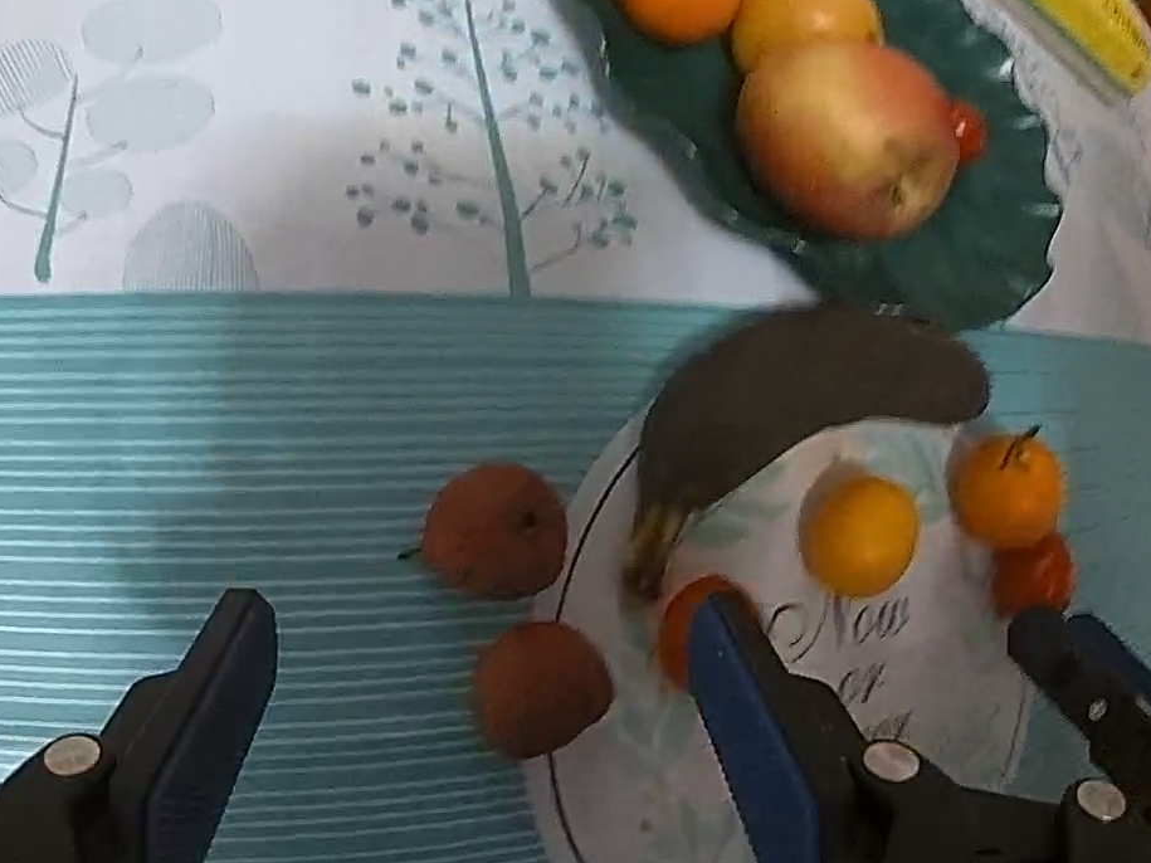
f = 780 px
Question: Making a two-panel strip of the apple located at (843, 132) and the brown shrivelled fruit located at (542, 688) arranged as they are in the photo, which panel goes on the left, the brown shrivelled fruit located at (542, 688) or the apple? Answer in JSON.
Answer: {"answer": "the brown shrivelled fruit"}

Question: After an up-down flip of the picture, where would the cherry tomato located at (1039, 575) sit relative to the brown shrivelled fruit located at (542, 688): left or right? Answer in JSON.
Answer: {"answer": "right"}

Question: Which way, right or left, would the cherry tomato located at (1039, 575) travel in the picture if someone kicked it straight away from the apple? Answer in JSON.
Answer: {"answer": "right"}

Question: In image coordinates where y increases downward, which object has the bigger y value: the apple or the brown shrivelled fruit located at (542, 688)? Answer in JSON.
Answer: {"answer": "the brown shrivelled fruit"}

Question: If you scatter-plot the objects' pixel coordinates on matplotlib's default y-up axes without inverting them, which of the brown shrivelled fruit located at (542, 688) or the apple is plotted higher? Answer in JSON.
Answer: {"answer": "the brown shrivelled fruit"}

